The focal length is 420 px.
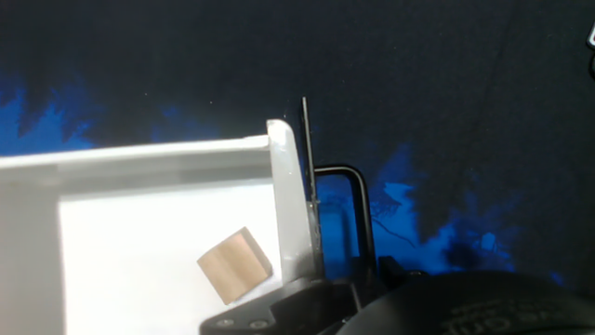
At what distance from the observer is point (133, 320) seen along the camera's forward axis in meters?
0.268

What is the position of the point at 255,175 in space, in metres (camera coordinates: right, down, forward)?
(-0.032, 0.004, 0.275)

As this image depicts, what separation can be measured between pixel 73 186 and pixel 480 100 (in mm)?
328

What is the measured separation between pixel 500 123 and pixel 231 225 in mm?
253

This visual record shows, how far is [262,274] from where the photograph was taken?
23.8cm

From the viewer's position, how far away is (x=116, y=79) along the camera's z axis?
372 mm

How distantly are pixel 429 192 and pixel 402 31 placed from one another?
14.5 cm

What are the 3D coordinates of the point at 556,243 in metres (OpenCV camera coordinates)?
(0.220, 0.064, 0.367)

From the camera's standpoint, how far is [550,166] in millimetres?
370

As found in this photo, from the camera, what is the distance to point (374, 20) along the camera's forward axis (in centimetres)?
37.6

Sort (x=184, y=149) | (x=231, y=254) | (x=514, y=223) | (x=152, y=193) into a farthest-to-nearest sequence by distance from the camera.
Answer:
1. (x=514, y=223)
2. (x=152, y=193)
3. (x=231, y=254)
4. (x=184, y=149)

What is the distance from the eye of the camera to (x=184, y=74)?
37.2cm

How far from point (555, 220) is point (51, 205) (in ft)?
1.294

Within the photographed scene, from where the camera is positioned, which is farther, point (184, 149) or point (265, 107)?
point (265, 107)

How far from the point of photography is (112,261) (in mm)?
270

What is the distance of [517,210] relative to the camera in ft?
1.208

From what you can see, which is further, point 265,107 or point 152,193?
point 265,107
